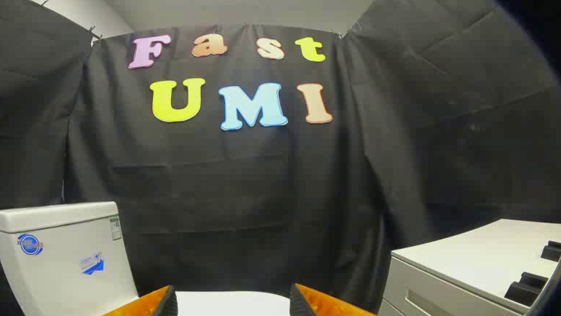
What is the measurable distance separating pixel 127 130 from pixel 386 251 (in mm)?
1512

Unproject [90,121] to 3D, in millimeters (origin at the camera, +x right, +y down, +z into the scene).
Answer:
(-1058, -288, 1037)

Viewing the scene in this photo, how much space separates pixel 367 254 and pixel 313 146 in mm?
715

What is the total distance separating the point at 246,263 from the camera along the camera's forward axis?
1062 millimetres

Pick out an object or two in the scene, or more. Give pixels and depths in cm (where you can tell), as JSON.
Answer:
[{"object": "white cabinet", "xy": [463, 282]}, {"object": "white toilet tank", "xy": [62, 267], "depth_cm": 25.9}, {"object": "black cloth wall", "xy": [215, 209], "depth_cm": 111.1}]

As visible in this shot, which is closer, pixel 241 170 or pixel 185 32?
pixel 241 170

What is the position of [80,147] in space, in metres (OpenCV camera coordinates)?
(-1.075, -0.114, 0.971)

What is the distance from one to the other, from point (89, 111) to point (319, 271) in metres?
1.694

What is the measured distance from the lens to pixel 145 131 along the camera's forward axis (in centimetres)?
116.4

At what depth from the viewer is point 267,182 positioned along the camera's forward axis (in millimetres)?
1211

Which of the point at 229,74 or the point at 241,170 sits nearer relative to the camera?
the point at 241,170

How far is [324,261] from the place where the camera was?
3.835 feet

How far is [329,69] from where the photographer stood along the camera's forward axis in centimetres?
152.5

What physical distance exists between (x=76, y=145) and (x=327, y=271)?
1629mm

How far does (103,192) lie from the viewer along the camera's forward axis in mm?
981

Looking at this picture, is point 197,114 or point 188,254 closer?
point 188,254

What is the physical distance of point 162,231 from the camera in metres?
1.014

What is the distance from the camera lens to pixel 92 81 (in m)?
1.103
